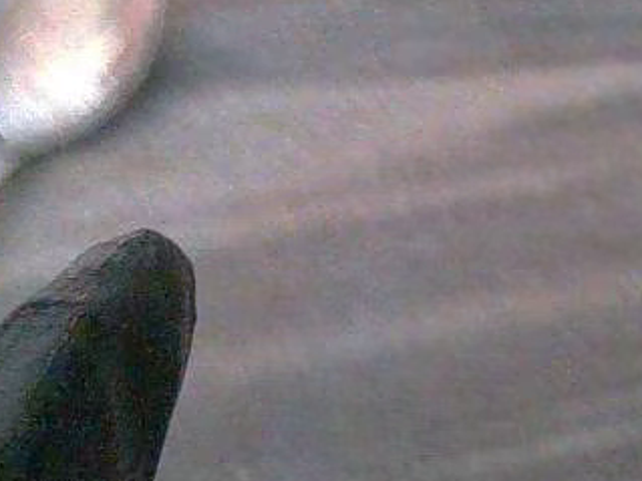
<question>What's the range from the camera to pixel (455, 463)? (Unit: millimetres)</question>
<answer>126</answer>
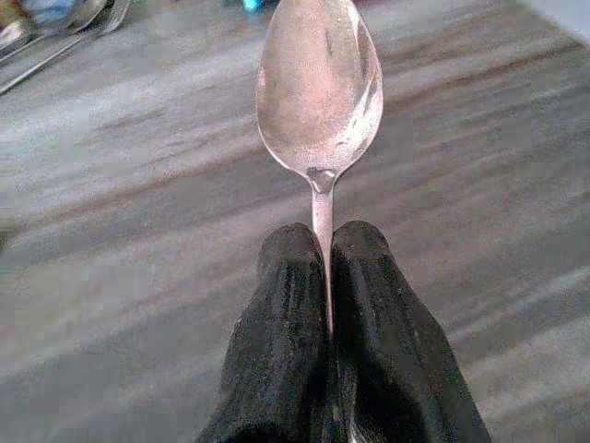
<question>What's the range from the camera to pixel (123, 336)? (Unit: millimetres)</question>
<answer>143</answer>
